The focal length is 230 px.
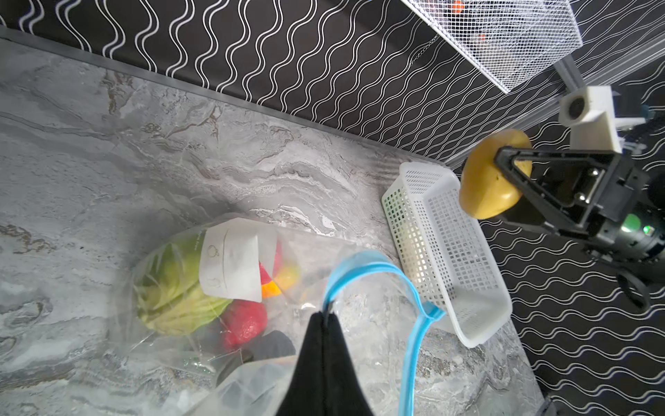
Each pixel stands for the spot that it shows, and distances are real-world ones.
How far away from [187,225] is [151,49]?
0.921 ft

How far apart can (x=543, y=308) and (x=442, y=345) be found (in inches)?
17.43

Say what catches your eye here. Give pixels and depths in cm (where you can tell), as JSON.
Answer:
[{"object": "green cabbage", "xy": [172, 295], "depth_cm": 23.8}, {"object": "blue zipper", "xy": [362, 262]}, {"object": "white perforated basket", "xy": [449, 252], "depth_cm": 64.2}, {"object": "red fruit", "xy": [245, 321]}, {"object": "yellow potato-like food", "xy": [489, 175], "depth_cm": 22.2}]

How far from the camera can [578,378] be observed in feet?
2.069

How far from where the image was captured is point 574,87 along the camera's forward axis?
62.0 centimetres

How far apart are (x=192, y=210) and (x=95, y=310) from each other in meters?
0.139

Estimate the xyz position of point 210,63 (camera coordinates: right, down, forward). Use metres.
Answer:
(-0.208, -0.219, 0.417)

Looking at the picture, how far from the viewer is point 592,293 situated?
0.624 metres

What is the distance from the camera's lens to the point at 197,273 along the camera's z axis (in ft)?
0.746

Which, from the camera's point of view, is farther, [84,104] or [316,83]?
[316,83]

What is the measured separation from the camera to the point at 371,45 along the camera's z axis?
454mm

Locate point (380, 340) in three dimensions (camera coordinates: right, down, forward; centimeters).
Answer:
(9.8, 24.9, 42.3)

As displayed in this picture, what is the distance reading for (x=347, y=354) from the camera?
72mm

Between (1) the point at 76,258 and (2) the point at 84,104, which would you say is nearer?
(1) the point at 76,258

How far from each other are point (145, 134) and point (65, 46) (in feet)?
0.548

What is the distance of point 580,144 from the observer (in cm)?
23.4

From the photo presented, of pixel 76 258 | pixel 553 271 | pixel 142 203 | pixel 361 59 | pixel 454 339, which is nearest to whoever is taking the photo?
pixel 76 258

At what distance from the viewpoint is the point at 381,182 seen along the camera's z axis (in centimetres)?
62.3
